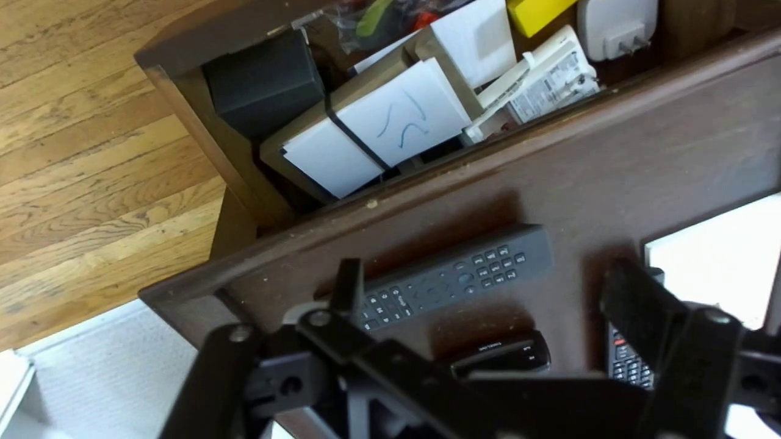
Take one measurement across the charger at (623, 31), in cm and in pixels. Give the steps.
Actual span ≈ 6.3 cm
Endpoints: (578, 31), (655, 31)
Span in the image = 655 − 578 = 77 px
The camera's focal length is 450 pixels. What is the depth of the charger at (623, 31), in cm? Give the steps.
Depth = focal length × actual span / span in the image = 450 × 6.3 / 77 = 36.8 cm
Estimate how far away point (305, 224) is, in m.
0.29
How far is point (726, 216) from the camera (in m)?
0.38
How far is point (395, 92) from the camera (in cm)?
31.8
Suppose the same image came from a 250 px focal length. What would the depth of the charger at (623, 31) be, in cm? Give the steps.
Depth = focal length × actual span / span in the image = 250 × 6.3 / 77 = 20.5 cm
